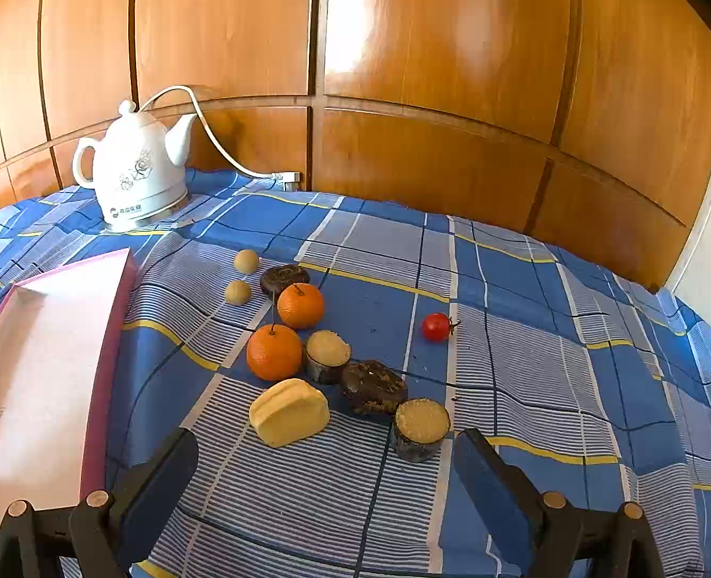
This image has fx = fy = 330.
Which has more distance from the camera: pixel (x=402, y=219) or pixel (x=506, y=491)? pixel (x=402, y=219)
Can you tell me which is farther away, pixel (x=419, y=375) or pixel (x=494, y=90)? pixel (x=494, y=90)
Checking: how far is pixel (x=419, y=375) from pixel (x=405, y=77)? approx. 42.0 centimeters
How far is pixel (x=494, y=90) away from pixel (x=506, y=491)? approx. 51.1 centimeters
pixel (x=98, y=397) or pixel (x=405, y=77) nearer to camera pixel (x=98, y=397)
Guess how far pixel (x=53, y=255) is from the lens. approx. 32.9 centimeters
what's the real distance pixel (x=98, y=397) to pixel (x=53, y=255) approx. 35.3 centimeters
